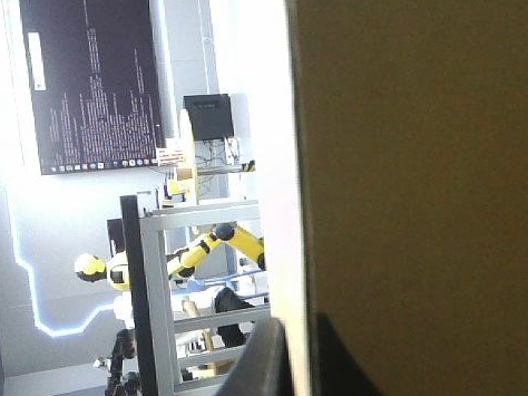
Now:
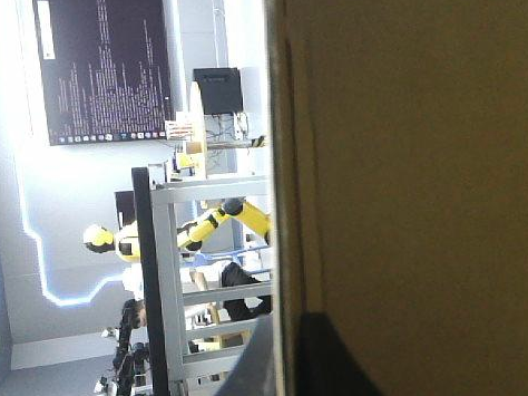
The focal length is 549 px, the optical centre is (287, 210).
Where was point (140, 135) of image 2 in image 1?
[132, 162]
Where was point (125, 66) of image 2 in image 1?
[116, 95]
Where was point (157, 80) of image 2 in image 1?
[148, 108]
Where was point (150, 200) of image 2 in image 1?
[139, 227]
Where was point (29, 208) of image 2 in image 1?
[20, 238]
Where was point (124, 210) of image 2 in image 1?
[116, 238]
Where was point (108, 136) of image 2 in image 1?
[100, 164]
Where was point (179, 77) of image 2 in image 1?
[170, 104]
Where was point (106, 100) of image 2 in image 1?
[97, 129]
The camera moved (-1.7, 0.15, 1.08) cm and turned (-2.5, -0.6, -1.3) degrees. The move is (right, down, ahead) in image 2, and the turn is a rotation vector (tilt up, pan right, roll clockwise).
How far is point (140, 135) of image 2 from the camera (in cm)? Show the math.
Match in image 1: (132, 162)
Lens distortion: small
Without the rotation = (132, 162) rotated by (2.5, 0.6, 1.3) degrees = (139, 134)
Disparity in x = 139 - 140 = -1 px, too small to triangulate
Estimated depth ≈ 547.5 cm
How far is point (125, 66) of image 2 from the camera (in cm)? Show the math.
Match in image 1: (116, 95)
Lens distortion: small
Without the rotation = (116, 95) rotated by (2.5, 0.6, 1.3) degrees = (123, 66)
Disparity in x = 123 - 125 = -2 px, too small to triangulate
Estimated depth ≈ 537.2 cm
